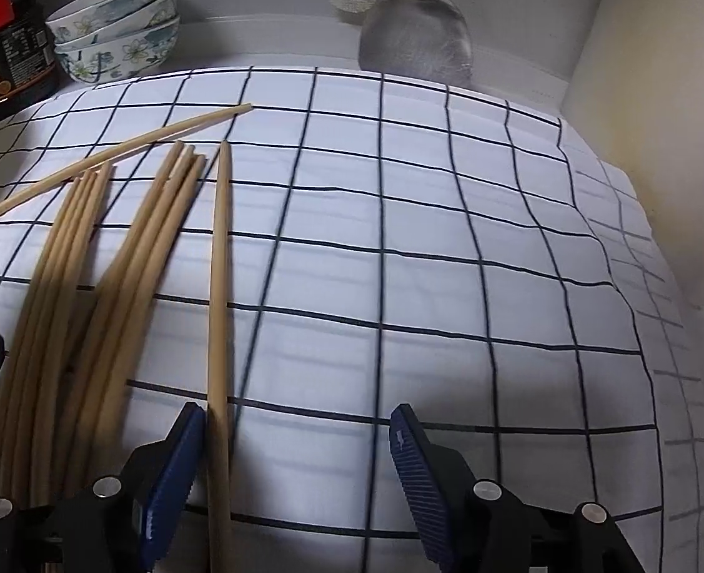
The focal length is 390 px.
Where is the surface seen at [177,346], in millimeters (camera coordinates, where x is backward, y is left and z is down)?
(-131, 65, 22)

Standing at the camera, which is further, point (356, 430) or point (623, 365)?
point (623, 365)

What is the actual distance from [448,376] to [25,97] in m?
0.435

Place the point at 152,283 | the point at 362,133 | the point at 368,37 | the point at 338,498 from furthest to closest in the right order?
the point at 368,37 → the point at 362,133 → the point at 152,283 → the point at 338,498

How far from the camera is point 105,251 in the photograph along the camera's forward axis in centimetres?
15.3

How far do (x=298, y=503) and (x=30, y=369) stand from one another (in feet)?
0.358

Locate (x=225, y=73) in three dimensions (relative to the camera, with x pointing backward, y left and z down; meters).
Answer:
(-0.241, 0.086, -0.159)

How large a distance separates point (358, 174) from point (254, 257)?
82 millimetres

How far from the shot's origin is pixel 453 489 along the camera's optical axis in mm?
77

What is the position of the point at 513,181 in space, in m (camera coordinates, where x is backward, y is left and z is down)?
(-0.233, -0.108, -0.071)

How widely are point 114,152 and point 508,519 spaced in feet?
0.845

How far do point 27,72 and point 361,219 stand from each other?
367mm

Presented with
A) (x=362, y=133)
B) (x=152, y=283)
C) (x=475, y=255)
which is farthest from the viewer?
(x=362, y=133)

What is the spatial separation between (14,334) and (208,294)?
0.088 metres

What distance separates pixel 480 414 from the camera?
0.438 feet

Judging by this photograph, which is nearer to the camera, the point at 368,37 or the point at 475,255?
the point at 475,255

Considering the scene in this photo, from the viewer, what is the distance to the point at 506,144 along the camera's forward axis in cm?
24.5

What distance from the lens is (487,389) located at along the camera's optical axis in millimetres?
140

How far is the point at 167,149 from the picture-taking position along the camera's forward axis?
206mm

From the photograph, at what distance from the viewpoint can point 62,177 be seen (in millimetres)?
178

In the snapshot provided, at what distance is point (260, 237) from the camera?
0.559ft

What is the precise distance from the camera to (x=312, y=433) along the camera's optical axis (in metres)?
0.120

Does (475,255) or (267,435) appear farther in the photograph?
(475,255)
